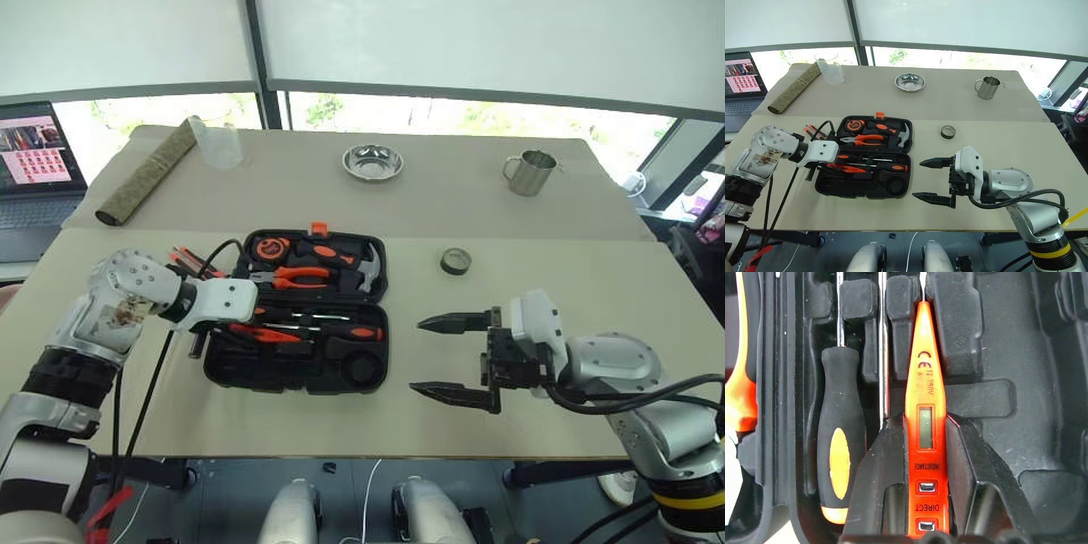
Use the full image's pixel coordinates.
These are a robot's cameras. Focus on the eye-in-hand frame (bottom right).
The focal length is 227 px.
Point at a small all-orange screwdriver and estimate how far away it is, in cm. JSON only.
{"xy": [920, 346], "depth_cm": 9.6}
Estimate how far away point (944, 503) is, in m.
0.09
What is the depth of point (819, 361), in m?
0.11
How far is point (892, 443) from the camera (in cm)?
7.5
